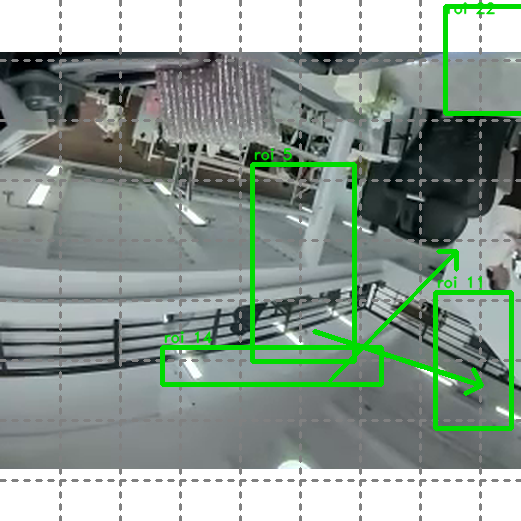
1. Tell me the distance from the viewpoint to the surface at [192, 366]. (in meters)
4.29 m
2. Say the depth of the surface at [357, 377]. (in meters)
5.46 m
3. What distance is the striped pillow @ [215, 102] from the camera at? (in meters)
0.17 m
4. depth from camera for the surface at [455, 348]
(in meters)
4.24 m
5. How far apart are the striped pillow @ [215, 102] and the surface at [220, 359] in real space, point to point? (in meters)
4.77 m
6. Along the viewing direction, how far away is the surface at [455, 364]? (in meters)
4.44 m
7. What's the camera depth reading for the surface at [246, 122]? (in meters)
0.18 m
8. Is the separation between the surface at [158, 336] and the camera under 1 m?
Nope
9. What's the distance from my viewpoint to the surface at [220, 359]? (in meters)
4.56 m
